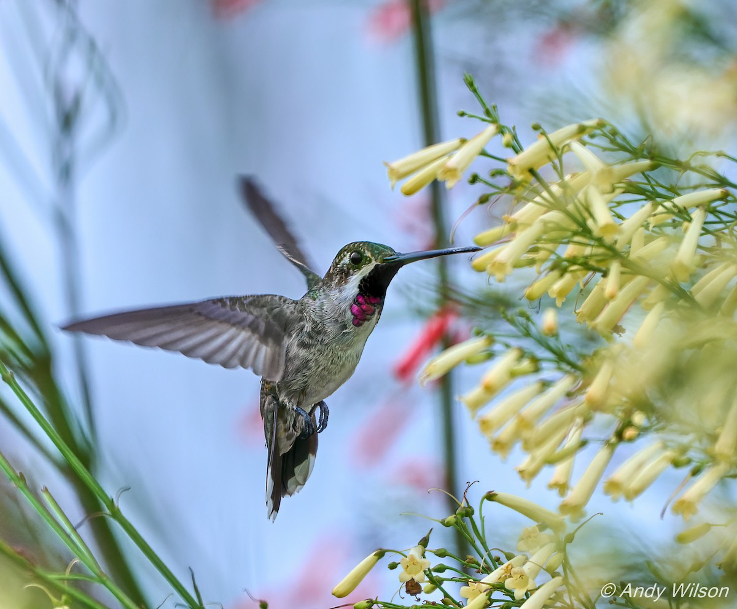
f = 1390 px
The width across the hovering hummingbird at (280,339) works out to 13 cm.
